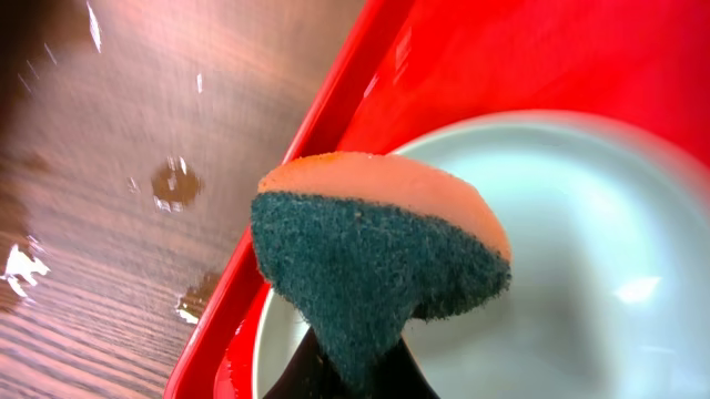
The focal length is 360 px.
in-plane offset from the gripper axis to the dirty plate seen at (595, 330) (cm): right by 10.1, down by 4.2
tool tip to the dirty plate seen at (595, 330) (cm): 11.6
